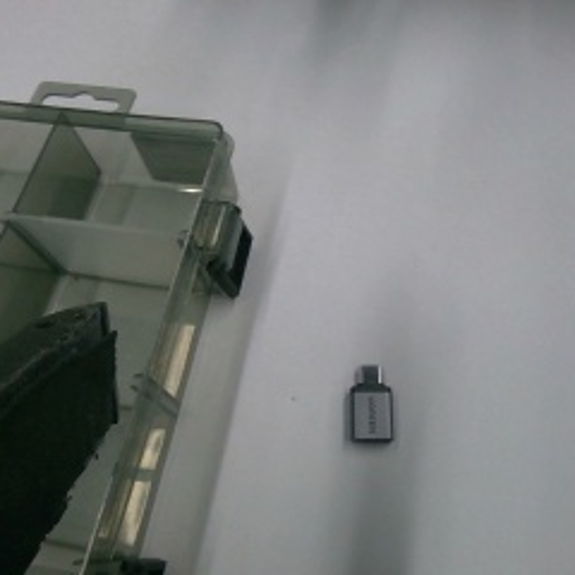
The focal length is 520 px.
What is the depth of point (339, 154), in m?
0.235
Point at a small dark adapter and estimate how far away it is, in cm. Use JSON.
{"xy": [370, 394], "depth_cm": 18.1}
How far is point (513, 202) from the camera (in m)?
0.221
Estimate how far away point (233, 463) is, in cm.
18.0
